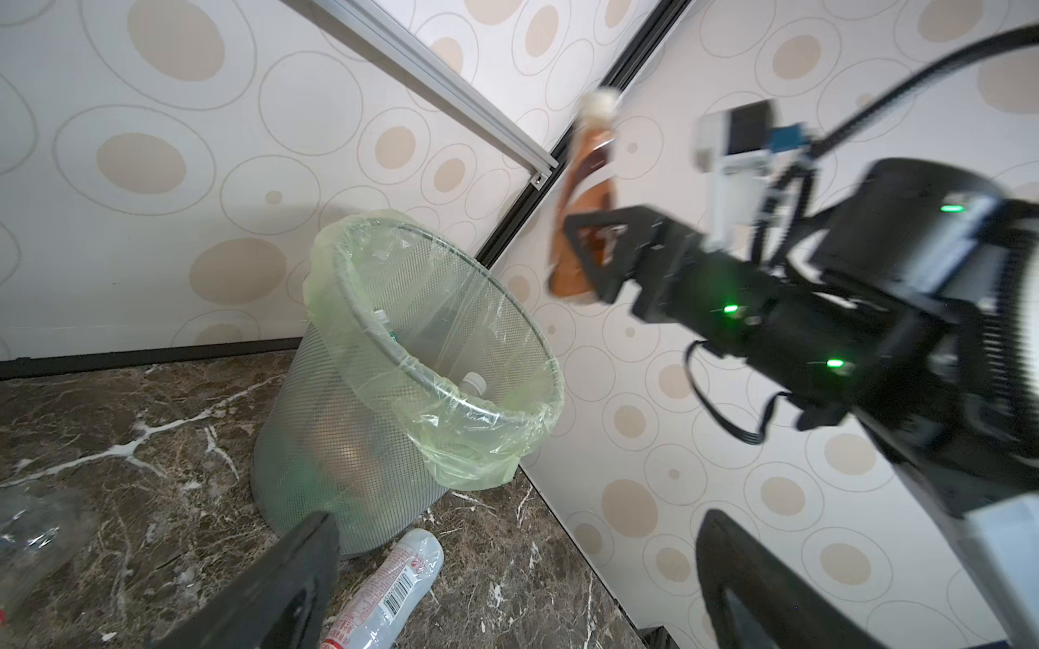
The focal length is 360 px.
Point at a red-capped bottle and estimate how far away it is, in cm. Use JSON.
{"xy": [382, 595], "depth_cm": 36.0}
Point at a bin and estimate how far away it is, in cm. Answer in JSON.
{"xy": [337, 404], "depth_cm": 30.3}
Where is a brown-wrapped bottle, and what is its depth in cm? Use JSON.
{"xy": [585, 185], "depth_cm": 29.4}
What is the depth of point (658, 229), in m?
0.234
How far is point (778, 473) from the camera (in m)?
0.581
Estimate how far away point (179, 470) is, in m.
0.367
